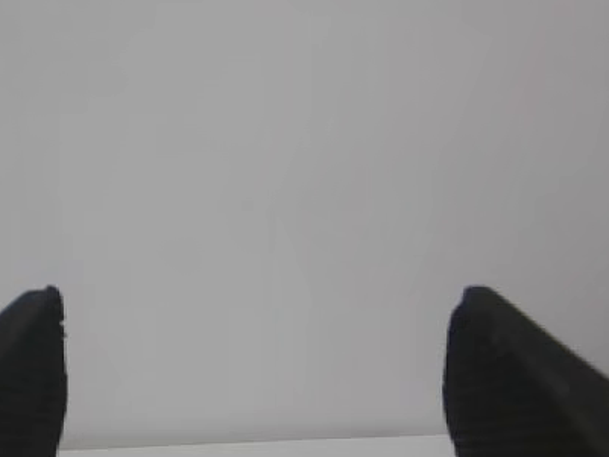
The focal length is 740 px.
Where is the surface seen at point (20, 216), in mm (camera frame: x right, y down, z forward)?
(-242, -10, 624)

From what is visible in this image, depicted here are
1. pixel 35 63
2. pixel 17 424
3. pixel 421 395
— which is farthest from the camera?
pixel 421 395

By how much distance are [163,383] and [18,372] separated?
24.81 inches

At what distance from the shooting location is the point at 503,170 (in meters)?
0.64

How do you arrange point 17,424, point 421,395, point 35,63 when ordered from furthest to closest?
point 421,395 → point 35,63 → point 17,424

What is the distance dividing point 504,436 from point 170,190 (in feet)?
1.79

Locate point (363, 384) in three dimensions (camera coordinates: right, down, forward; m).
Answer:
(0.055, 0.146, 0.722)

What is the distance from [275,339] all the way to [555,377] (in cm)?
61.5

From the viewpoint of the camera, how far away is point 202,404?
28.33 inches

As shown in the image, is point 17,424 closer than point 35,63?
Yes

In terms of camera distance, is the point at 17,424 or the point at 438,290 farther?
the point at 438,290

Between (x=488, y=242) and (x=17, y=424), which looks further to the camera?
(x=488, y=242)

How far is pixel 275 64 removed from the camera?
588mm

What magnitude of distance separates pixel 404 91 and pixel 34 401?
1.761 feet

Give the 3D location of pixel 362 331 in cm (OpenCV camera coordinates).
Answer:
(5.2, 9.4, 69.8)

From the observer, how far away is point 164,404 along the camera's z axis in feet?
2.35

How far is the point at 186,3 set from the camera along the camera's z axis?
0.56 meters

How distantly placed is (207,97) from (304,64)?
0.273 ft

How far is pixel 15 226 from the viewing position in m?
0.63

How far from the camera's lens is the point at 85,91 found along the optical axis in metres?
0.58

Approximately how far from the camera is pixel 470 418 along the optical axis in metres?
0.11

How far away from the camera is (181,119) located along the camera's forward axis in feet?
1.97

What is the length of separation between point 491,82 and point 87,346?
1.391 feet
